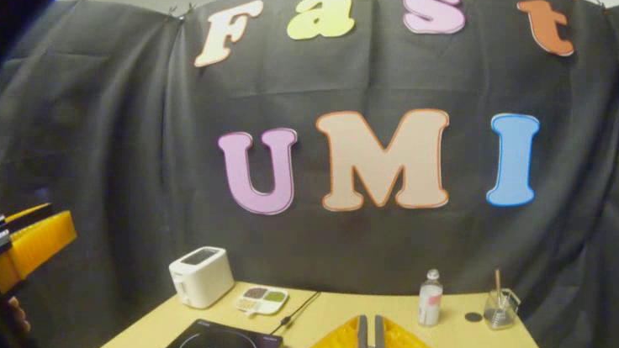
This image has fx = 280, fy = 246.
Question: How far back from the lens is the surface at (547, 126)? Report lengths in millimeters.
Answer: about 590 millimeters

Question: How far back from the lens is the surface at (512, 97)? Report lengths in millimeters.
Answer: about 625 millimeters

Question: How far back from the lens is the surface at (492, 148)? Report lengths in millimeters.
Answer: about 659 millimeters

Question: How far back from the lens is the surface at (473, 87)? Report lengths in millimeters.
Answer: about 667 millimeters

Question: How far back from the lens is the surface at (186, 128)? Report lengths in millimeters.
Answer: about 957 millimeters

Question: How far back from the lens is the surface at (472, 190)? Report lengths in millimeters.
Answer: about 685 millimeters

